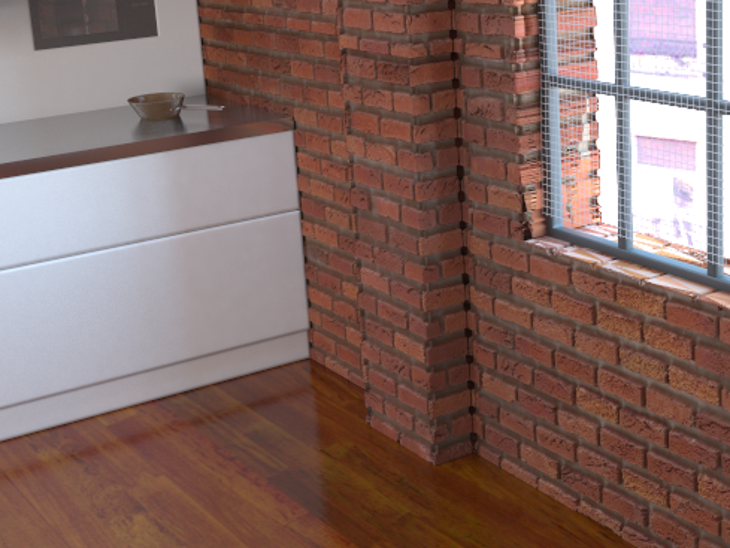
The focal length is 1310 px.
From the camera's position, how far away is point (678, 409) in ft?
9.80

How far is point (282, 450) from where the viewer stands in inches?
155

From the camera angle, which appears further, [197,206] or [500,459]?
[197,206]

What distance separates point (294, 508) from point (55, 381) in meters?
1.03

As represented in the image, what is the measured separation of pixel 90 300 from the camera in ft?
13.8

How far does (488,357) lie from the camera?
3.65 metres

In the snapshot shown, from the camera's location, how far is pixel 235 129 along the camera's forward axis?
4.31 metres

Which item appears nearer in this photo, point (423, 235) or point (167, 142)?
point (423, 235)

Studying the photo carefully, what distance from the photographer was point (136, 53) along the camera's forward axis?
4.83m

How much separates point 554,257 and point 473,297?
407 millimetres

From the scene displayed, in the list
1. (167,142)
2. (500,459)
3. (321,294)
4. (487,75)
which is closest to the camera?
(487,75)

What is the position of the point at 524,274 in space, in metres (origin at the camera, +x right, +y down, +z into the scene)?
(0.42, 0.00, 3.43)

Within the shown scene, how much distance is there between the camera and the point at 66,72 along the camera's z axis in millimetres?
4716

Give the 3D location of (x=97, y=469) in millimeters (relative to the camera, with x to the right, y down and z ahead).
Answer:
(-775, 566, 3919)

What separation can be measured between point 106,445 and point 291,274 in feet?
2.87

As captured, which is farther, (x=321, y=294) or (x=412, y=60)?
(x=321, y=294)

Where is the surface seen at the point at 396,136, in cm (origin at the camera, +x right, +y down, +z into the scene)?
(9, -38, 357)

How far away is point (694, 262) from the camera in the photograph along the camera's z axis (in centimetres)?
311

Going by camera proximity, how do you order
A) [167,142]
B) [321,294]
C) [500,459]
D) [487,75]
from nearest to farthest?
1. [487,75]
2. [500,459]
3. [167,142]
4. [321,294]

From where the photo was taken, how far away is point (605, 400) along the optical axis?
10.6 feet

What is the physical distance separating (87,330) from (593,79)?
188cm

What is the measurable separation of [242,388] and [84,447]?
0.59 metres

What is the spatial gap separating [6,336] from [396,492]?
132 centimetres
